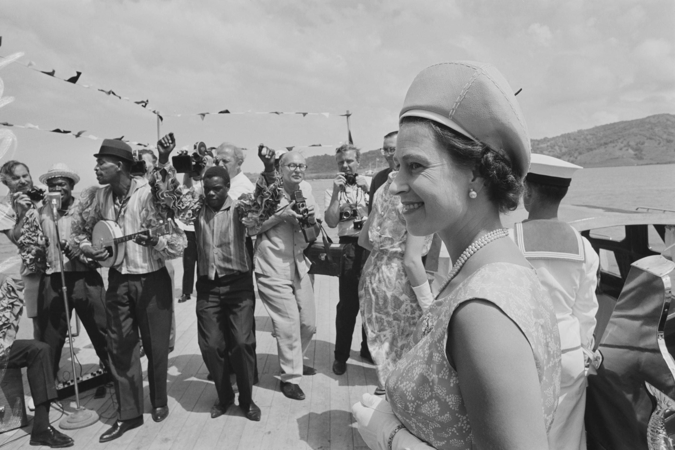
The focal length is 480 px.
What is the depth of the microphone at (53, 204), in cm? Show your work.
Opposite edges: (56, 191), (56, 216)
Real size parallel to the image plane ≈ 20.5 cm
Size in the image = 216 - 191 = 25 px
Depth = focal length * real size / size in the image = 480 * 20.5 / 25 = 393.6 cm
